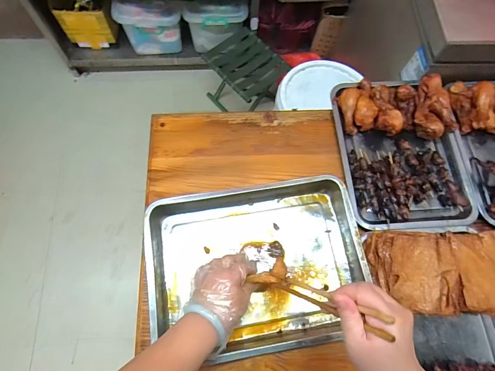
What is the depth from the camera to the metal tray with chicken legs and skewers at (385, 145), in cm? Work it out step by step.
Edges: (333, 87), (475, 220)
True span across the line of sight ≈ 41.2 cm
Span in pixels = √((475 - 333)² + (220 - 87)²) = 195 px
Focal length ≈ 310 px
Distance from the camera = focal length · true span / span in pixels = 310 · 41.2 / 195 = 65.5 cm
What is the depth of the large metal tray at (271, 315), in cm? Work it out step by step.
Edges: (146, 272), (370, 274)
True span across the line of sight ≈ 42.1 cm
Span in pixels = √((370 - 146)² + (274 - 272)²) = 224 px
Distance from the camera = focal length · true span / span in pixels = 310 · 42.1 / 224 = 58.3 cm
